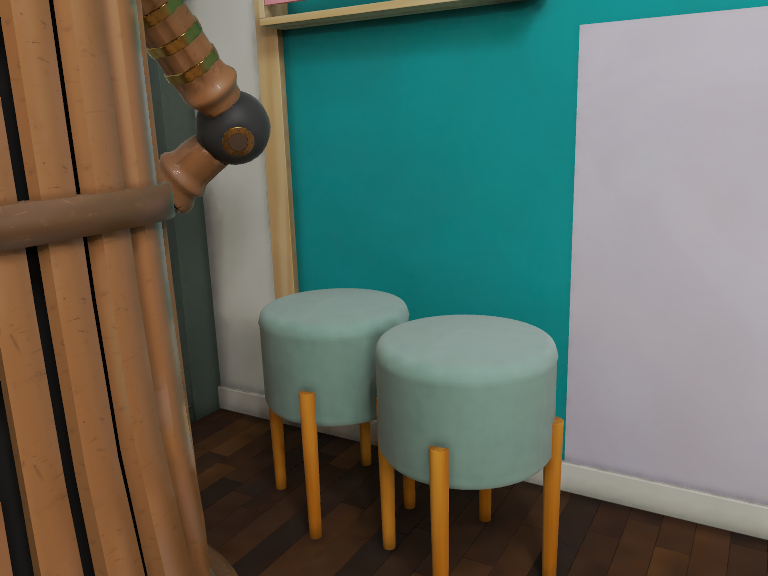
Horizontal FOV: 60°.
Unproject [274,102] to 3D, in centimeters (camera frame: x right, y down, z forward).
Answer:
(-26.5, -44.8, 161.9)

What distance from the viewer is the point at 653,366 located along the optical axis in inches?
52.09

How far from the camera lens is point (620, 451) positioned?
1.40 metres

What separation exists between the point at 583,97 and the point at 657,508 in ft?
2.76

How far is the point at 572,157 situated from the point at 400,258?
1.488ft

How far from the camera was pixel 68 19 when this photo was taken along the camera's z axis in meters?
0.48

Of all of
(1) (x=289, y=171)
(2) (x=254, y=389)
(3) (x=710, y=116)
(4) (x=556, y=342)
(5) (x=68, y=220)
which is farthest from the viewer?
(2) (x=254, y=389)

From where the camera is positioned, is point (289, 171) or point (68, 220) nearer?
point (68, 220)

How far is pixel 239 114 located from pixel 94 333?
1.697 ft

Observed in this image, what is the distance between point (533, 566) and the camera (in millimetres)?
1229

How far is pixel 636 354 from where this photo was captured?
52.54 inches

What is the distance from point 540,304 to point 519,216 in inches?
7.52

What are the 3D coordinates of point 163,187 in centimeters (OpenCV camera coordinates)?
(-18.8, -8.6, 57.1)

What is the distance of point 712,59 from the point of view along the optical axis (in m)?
1.16

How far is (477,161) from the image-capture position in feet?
4.64

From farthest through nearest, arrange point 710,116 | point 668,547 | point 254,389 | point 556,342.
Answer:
point 254,389 > point 556,342 > point 668,547 > point 710,116

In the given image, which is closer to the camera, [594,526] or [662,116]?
[662,116]

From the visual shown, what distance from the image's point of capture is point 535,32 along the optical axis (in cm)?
129.7

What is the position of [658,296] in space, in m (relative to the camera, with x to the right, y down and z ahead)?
(0.528, 0.016, 1.289)

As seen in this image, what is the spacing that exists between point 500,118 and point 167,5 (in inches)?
28.87

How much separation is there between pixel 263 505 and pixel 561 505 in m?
0.64

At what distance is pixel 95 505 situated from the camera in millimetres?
529

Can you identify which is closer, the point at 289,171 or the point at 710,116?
the point at 710,116
